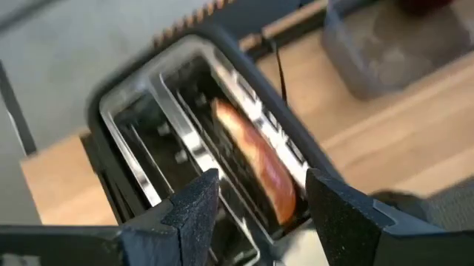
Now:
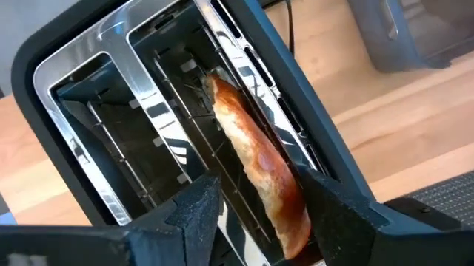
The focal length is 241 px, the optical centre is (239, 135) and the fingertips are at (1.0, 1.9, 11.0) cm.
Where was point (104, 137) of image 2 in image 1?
[145, 152]
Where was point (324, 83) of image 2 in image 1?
[314, 114]
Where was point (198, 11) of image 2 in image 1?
[206, 63]
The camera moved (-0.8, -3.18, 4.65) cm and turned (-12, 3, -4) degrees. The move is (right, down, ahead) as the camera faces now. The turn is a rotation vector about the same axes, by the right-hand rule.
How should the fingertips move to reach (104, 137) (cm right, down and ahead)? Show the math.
Same point in image 1: (145, 152)
Lens distortion: small
Corrected for the turn = (145, 152) rotated by (12, -3, 4) degrees = (130, 94)
Shift in y = 94 - 137 = -43 px
Pixels from centre = 94 - 135 = -41 px
Depth = (focal length × move down - pixels from centre × move ahead) / shift = (241 × (-3.18) - (-41) × 4.65) / (-43) = (-766.38 - (-190.65)) / (-43) = -575.73 / (-43) = 13.4 cm
Right of the camera = (x - centre x) × depth / focal length = (104 - 239) × 13.4 / 241 = -7.5 cm
Down from the camera = (y - centre y) × depth / focal length = (137 - 135) × 13.4 / 241 = 0.1 cm
From the fingertips = (right, down, depth) - fingertips = (-7.5, 0.1, 13.4) - (1.0, 1.9, 11.0) = (-8.5, -1.8, 2.4) cm
If I closed now, would that point be between the fingertips? no
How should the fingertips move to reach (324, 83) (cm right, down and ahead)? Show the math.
Same point in image 1: (314, 114)
Lens distortion: small
Corrected for the turn = (314, 114) rotated by (12, -3, 4) degrees = (306, 67)
Shift in x = 306 - 324 = -18 px
Pixels from centre = 306 - 239 = 67 px
Depth = (focal length × move right - pixels from centre × move ahead) / shift = (241 × (-0.8) - 67 × 4.65) / (-18) = (-192.8 - 311.55) / (-18) = -504.35 / (-18) = 28.0 cm
Right of the camera = (x - centre x) × depth / focal length = (324 - 239) × 28.0 / 241 = 9.9 cm
Down from the camera = (y - centre y) × depth / focal length = (83 - 135) × 28.0 / 241 = -6.0 cm
From the fingertips = (right, down, depth) - fingertips = (9.9, -6.0, 28.0) - (1.0, 1.9, 11.0) = (8.9, -7.9, 17.0) cm
If I closed now, would that point be between the fingertips? no
